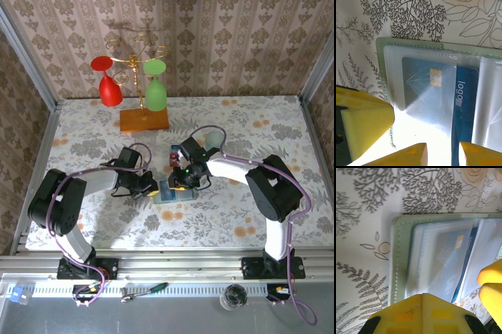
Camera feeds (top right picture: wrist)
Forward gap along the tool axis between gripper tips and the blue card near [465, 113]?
2.0cm
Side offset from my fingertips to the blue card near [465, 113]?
right 1.4cm
